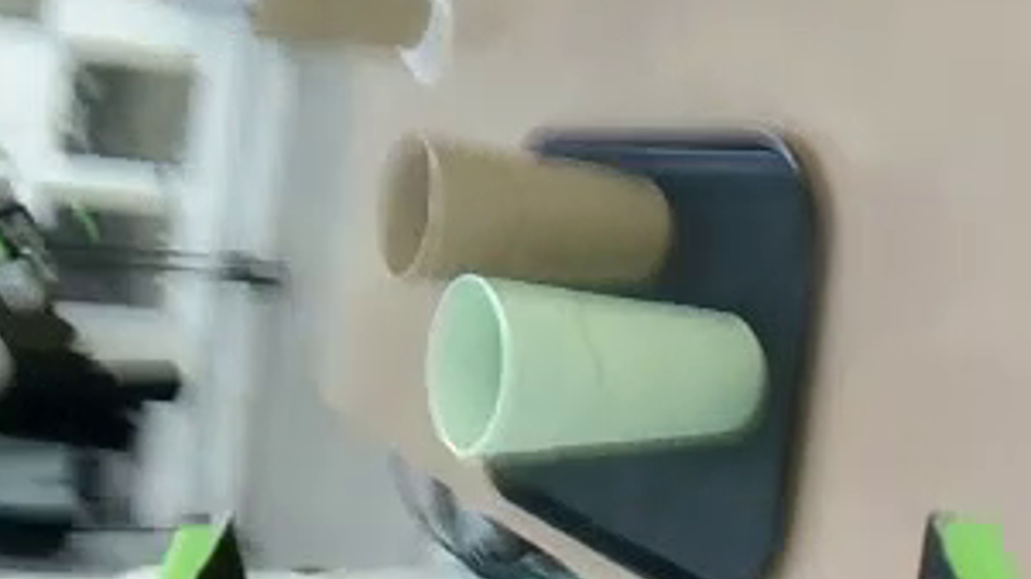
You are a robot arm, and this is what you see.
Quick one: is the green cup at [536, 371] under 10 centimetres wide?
Yes
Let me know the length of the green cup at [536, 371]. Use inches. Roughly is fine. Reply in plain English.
The real-world length of the green cup at [536, 371] comes to approximately 7 inches.
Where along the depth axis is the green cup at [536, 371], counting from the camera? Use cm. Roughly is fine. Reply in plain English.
Along the camera's viewing axis, the green cup at [536, 371] is 56 centimetres out.
